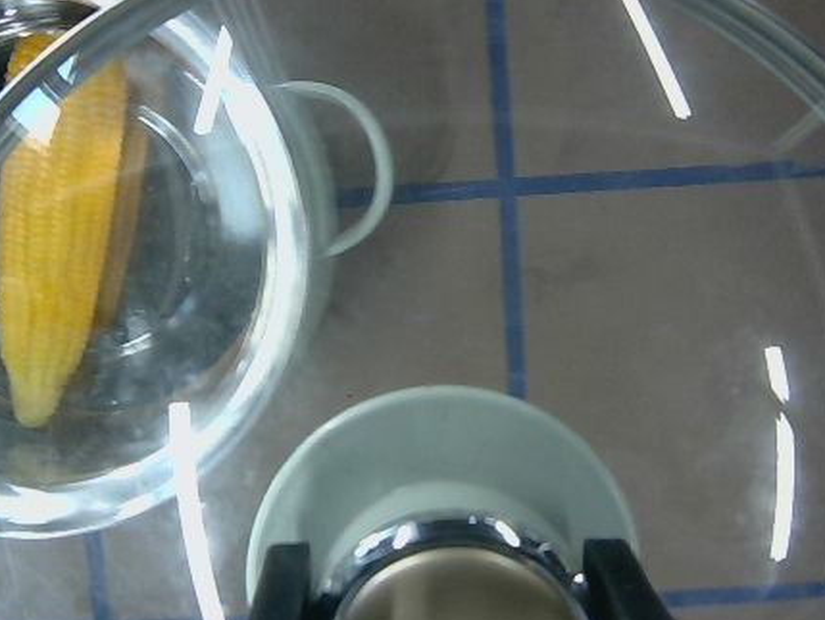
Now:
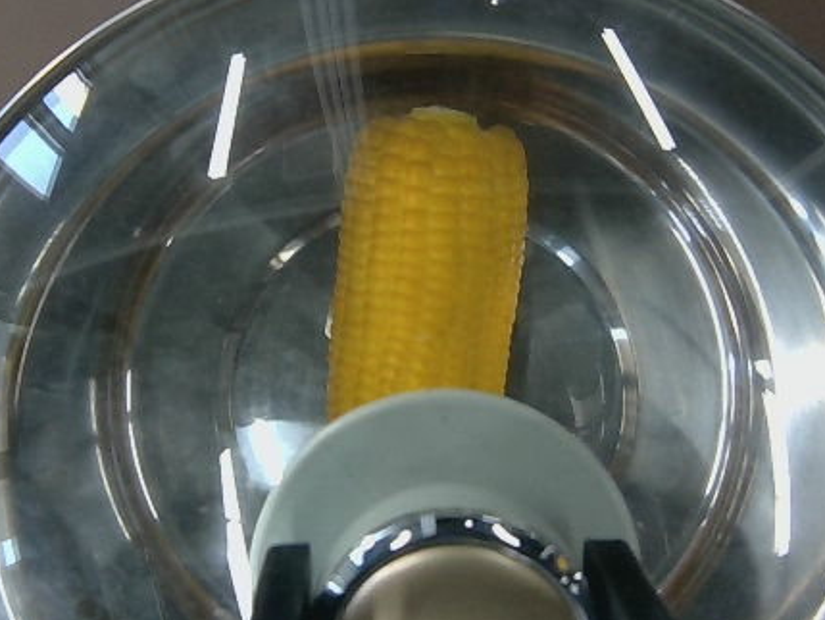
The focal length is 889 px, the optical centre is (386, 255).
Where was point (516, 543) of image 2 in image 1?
moved
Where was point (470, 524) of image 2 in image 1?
moved
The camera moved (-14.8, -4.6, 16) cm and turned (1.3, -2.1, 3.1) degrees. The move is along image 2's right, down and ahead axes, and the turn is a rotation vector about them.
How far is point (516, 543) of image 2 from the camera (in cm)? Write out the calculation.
Same point in image 1: it moved, so can't triangulate
Estimated depth ≈ 13.8 cm
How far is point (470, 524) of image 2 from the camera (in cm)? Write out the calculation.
Same point in image 1: it moved, so can't triangulate
Estimated depth ≈ 14.1 cm
